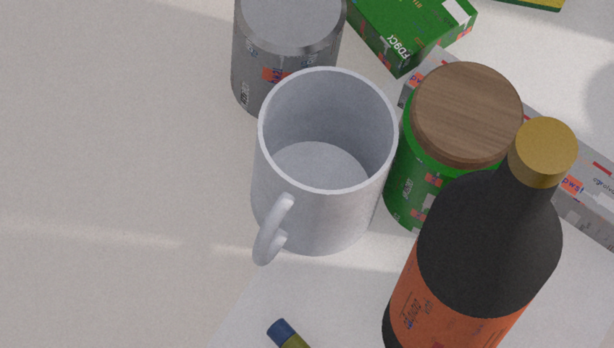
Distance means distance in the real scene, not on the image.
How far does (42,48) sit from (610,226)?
1.388 ft

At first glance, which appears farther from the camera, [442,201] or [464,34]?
[464,34]

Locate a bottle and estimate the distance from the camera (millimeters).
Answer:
(484, 247), 678 millimeters

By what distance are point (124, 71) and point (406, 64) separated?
0.672 feet

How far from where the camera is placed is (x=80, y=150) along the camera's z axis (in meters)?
0.918

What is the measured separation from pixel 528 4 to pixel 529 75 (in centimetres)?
5.8

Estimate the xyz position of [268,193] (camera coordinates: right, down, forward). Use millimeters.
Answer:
(-25, 13, 842)

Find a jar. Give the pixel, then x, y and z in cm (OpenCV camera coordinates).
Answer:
[449,135], at (8.7, -2.3, 80.0)

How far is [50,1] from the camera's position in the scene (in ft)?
3.162

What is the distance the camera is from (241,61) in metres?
0.882

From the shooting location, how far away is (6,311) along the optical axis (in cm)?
86.8

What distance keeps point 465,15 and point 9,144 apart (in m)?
0.341

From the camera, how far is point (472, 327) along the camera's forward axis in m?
0.749

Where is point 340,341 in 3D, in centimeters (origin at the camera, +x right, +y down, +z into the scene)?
(2.3, 11.3, 87.7)

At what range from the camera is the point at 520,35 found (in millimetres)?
984

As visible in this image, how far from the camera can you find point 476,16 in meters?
0.961

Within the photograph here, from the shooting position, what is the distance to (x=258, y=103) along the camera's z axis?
2.991 feet

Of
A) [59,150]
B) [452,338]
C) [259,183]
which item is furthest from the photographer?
[59,150]
